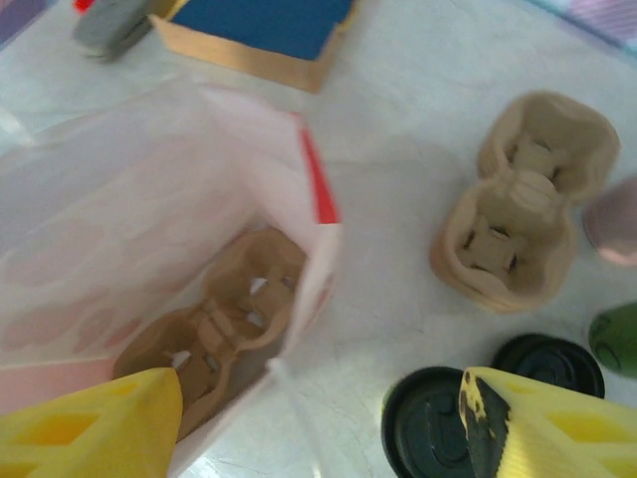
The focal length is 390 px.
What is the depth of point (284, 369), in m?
0.389
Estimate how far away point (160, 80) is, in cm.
48.6
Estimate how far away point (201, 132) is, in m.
0.236
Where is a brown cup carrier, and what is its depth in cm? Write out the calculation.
Location: (202, 339)
Endpoints: (198, 304), (263, 369)
Span in pixels = √((263 - 198)² + (369 - 304)²) = 92 px
Real span ≈ 9.0 cm
Depth = focal length · real span / span in pixels = 390 · 9.0 / 92 = 38.2 cm
